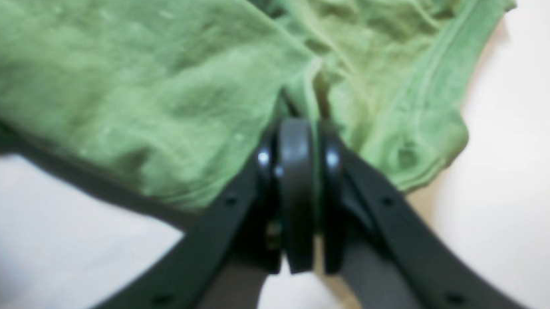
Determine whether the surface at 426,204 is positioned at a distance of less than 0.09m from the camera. No.
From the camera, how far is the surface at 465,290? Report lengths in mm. 56mm.
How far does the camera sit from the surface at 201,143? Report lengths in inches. 6.2in.
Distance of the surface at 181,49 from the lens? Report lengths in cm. 16.4cm.
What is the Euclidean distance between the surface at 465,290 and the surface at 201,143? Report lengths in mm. 122mm.
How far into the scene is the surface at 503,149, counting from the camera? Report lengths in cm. 22.1cm.
